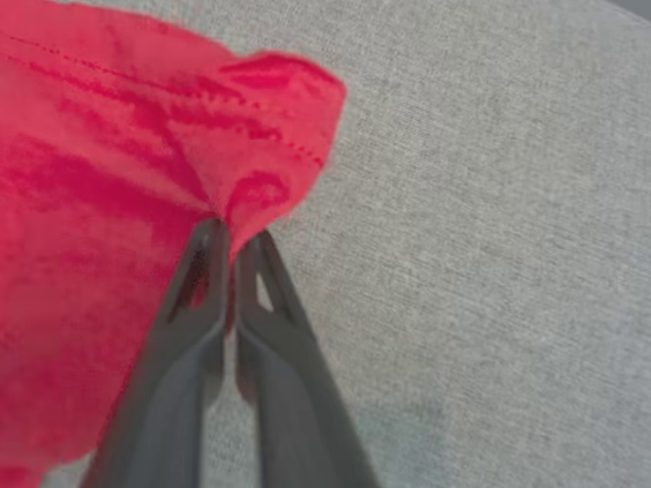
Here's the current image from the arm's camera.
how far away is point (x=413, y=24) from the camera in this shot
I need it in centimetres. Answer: Roughly 19.9 cm.
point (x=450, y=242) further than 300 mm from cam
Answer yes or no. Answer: No
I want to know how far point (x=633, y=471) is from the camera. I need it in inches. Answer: 8.2 in, roughly.
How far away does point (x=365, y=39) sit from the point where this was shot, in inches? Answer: Somewhere near 7.5 in.
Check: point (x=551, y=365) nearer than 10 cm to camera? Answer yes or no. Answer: No
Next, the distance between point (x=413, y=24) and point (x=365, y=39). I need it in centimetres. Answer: About 1.9 cm.
